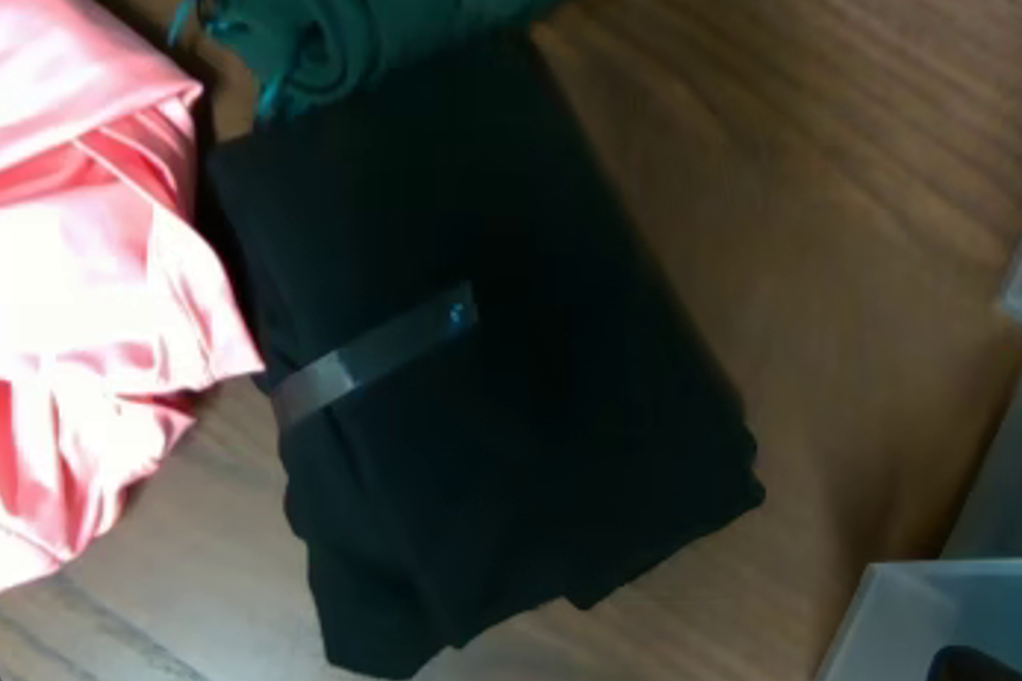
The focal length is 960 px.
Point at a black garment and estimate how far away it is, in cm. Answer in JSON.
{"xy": [511, 476], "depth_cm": 27.5}
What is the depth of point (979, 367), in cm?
33.9
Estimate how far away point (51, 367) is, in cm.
27.4
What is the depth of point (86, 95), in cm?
28.7
